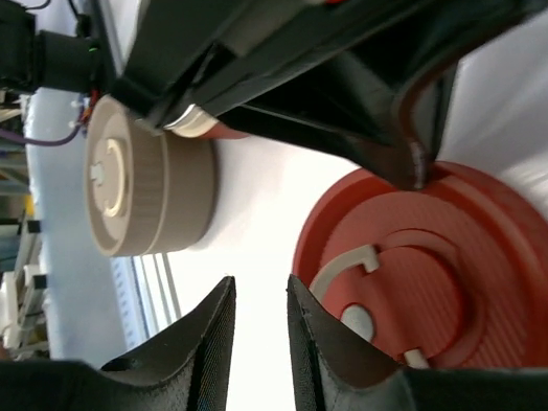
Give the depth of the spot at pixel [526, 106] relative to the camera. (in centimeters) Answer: roughly 13.6 centimeters
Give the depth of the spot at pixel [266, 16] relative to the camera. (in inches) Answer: roughly 2.3 inches
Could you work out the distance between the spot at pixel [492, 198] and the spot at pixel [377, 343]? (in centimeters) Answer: roughly 7.2 centimeters
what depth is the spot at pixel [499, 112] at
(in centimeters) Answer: roughly 14.3 centimeters
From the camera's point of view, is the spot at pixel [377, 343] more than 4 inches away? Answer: yep
